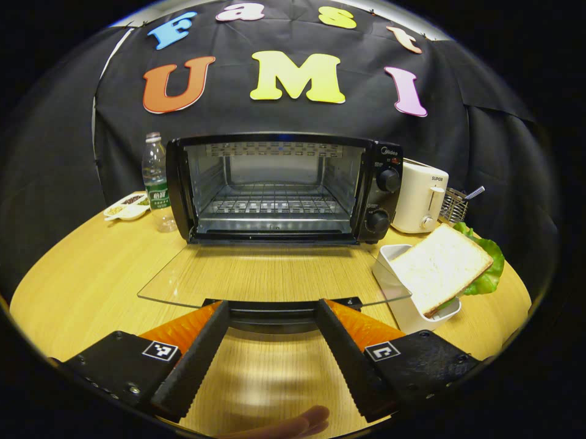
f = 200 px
<question>Who's farther from the camera here, the white dish at (x=404, y=302) or the plastic bottle at (x=155, y=183)?</question>
<answer>plastic bottle</answer>
<question>For this image, determine the depth of the oven at (x=279, y=186). Measure in mm. Number only.</question>
<answer>470</answer>
<question>What's the distance between the surface at (x=188, y=207) and the oven at (x=279, y=186) (mm)? Number only.</question>
<answer>255</answer>
